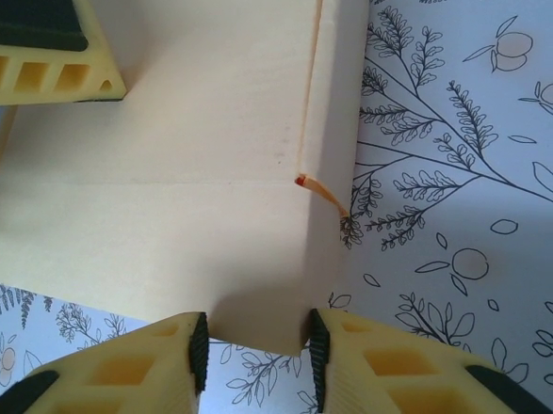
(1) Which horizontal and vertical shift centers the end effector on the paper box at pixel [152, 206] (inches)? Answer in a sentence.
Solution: Move 1.3 inches to the left and 0.8 inches up.
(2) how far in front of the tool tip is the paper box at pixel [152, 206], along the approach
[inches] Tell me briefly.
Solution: Around 1.2 inches forward.
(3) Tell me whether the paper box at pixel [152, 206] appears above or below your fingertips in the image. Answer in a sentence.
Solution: In the image, the paper box at pixel [152, 206] is above the fingertips.
